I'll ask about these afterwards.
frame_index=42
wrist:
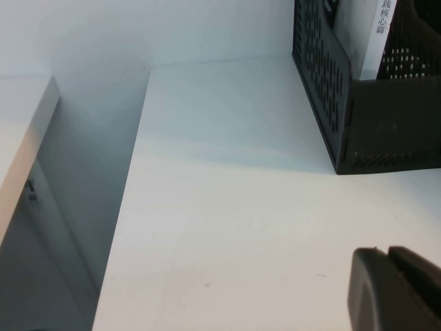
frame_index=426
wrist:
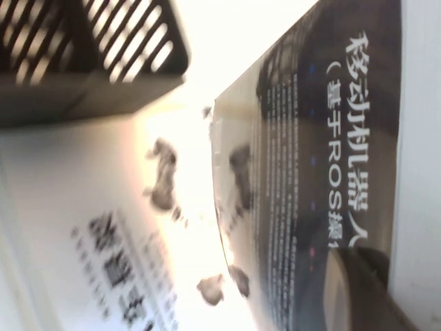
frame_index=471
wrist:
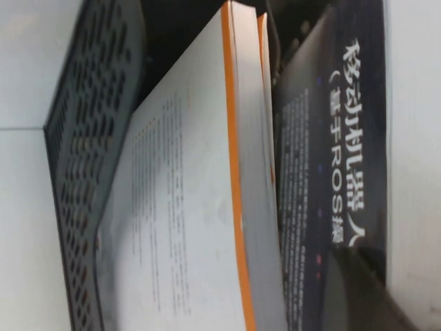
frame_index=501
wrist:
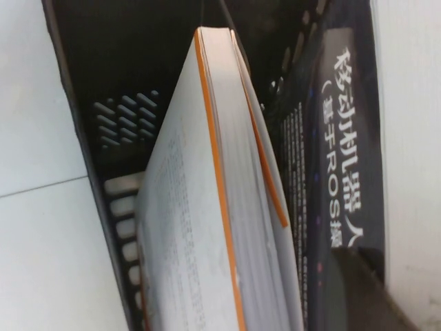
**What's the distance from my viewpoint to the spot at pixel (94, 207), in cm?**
about 47.0 cm

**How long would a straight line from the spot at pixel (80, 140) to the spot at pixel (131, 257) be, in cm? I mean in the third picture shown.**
about 10.6 cm

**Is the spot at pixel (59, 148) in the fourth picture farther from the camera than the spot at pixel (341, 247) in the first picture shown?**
yes

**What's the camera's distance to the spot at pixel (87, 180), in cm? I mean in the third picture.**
about 33.4 cm

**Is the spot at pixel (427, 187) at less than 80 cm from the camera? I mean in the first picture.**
yes

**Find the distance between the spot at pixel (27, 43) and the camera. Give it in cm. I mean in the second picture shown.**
about 31.5 cm

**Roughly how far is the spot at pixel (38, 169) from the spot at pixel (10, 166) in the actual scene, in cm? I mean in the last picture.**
about 2.8 cm

